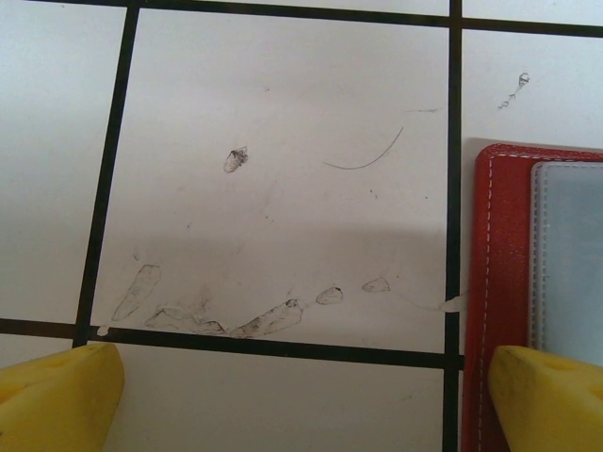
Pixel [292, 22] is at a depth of 4.5 inches.
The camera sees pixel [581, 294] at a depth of 3.9 inches.
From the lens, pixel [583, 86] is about 4.3 inches away.
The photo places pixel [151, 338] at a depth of 3.9 inches.
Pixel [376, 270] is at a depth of 4.0 inches.
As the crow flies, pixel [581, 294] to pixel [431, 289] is 1.6 inches.
